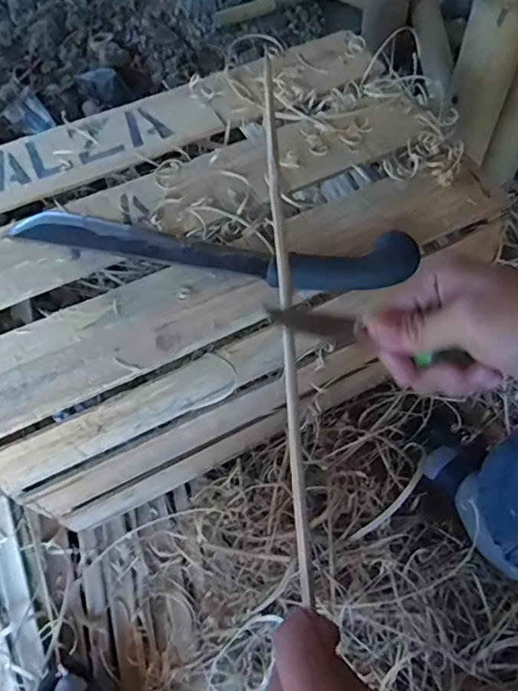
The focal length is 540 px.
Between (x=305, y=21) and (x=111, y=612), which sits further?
(x=305, y=21)

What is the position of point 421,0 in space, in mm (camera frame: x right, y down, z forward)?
(333, -708, 1098)

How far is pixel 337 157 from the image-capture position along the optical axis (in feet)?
1.918

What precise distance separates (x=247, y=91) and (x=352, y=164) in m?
0.165

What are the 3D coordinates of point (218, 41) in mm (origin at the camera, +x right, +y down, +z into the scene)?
(-95, -717, 1270)

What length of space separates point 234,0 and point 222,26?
85 millimetres

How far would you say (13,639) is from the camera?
0.710 metres

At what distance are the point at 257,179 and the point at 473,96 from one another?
412 mm

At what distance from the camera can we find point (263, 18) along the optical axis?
4.148 ft

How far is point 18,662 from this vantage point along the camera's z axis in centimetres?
69.6

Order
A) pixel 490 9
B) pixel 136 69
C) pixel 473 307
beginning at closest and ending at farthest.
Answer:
1. pixel 473 307
2. pixel 490 9
3. pixel 136 69

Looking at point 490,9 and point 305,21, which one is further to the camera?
point 305,21

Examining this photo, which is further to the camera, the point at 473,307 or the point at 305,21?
the point at 305,21

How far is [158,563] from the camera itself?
0.756 metres

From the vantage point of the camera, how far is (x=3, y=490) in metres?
0.526

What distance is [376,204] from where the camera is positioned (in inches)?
21.75

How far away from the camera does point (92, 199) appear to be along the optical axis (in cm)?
57.1

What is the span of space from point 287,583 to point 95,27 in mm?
1290

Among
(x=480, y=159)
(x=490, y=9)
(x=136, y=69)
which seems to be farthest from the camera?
(x=136, y=69)

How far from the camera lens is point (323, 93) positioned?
2.039ft

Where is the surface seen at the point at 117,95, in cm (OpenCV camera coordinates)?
(-31.0, -55.0, 118.8)

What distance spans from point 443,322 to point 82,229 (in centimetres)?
40.0

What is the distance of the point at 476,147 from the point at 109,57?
0.874m
